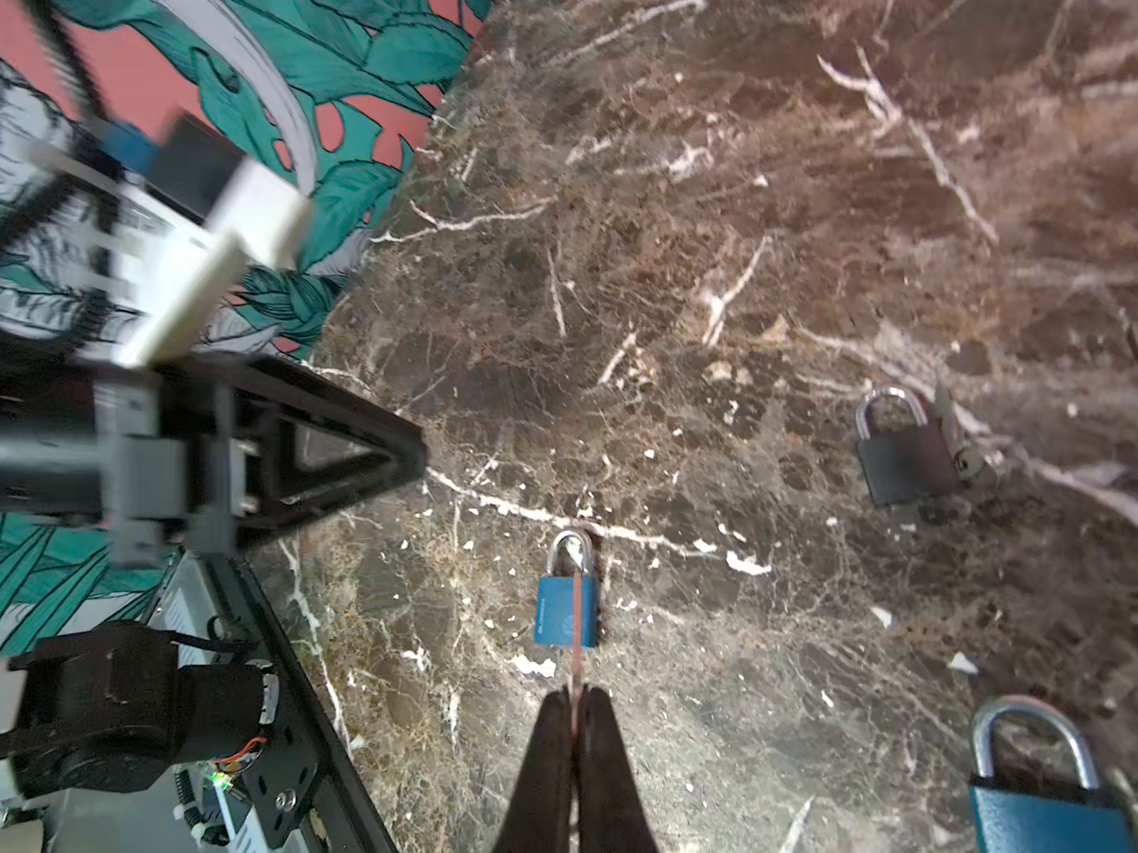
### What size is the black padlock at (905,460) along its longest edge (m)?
Around 0.052 metres, longest side.

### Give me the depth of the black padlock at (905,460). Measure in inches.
Estimated at 8.0 inches.

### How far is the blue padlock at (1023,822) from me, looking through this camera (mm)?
About 152 millimetres from the camera.

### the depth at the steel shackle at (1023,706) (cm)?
Depth: 16.5 centimetres.

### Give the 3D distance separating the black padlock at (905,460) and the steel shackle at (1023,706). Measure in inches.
I'd say 3.5 inches.

